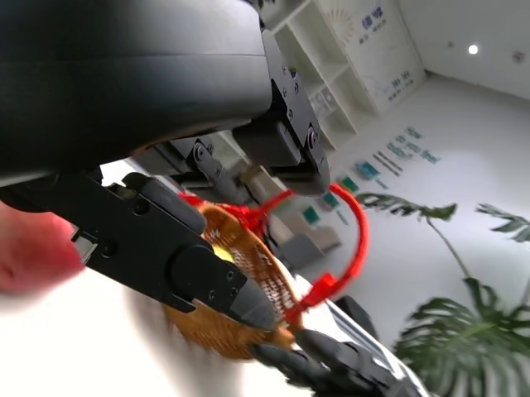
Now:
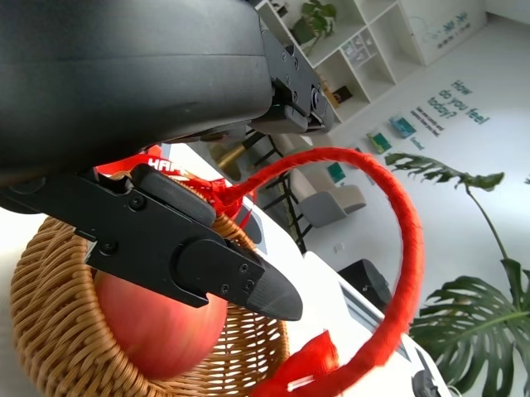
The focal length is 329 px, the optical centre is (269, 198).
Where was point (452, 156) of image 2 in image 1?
[413, 193]
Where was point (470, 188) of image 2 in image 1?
[431, 219]
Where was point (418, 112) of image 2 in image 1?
[379, 155]
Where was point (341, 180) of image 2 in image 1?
[316, 223]
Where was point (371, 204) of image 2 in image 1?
[346, 243]
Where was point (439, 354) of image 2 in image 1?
[421, 369]
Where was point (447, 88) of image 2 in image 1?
[401, 133]
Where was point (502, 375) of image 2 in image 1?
[476, 382]
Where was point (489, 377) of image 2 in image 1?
[466, 385]
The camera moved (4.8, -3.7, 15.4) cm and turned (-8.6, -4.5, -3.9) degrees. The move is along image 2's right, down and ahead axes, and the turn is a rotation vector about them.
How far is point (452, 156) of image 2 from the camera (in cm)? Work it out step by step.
Same point in image 1: (413, 193)
Lens distortion: small
Without the rotation = (413, 193) rotated by (8.6, 4.5, 3.9) degrees = (449, 153)
Disparity in x = 449 − 452 = -3 px, too small to triangulate
Estimated depth ≈ 293.4 cm
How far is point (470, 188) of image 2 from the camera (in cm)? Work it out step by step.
Same point in image 1: (431, 219)
Lens distortion: small
Without the rotation = (431, 219) rotated by (8.6, 4.5, 3.9) degrees = (464, 182)
Disparity in x = 464 − 470 = -6 px, too small to triangulate
Estimated depth ≈ 265.7 cm
